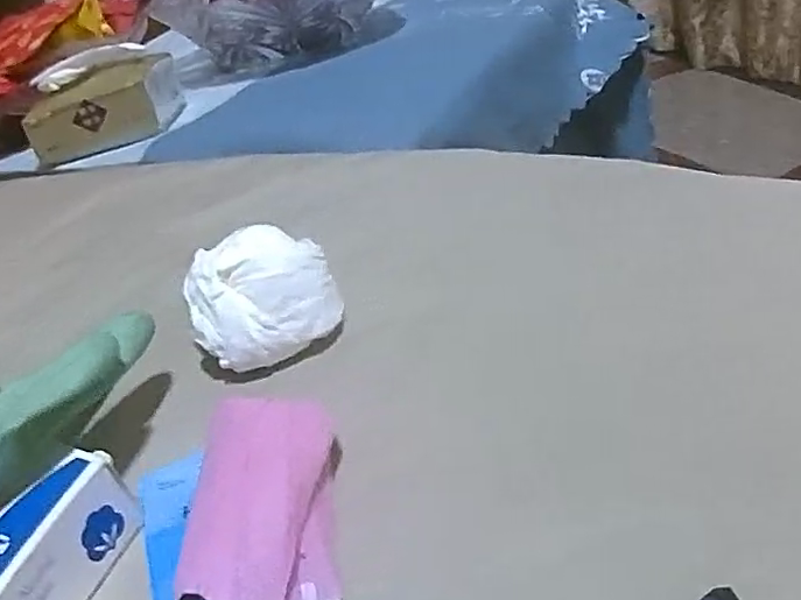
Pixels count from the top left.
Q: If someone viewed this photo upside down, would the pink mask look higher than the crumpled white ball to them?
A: Yes.
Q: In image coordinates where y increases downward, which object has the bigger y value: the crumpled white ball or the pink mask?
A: The pink mask.
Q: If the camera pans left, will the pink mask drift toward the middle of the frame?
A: Yes.
